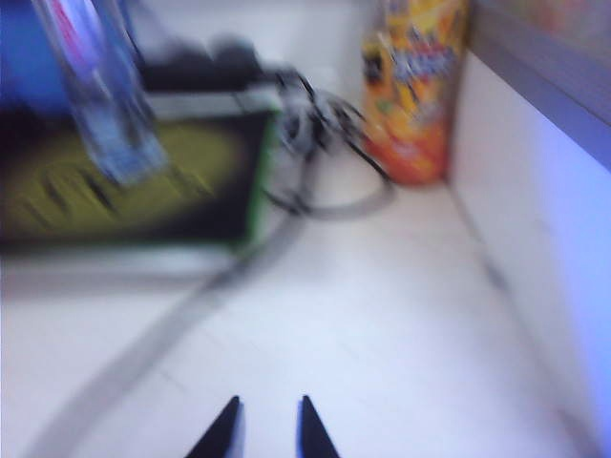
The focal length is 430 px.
Distance from camera: which is greater, the spot at pixel (488, 273) or the spot at pixel (267, 385)? Answer in a sentence.
=> I'd go with the spot at pixel (488, 273).
How far does the spot at pixel (590, 156) lie from the point of view of this shot? Answer in a sentence.
=> It's 225mm away.
The spot at pixel (192, 120) — depth? Answer in a sentence.
=> The camera is 454mm from the spot at pixel (192, 120).
What is the distance between the camera and the spot at pixel (62, 337)? Answer in a sentence.
=> It's 314mm away.
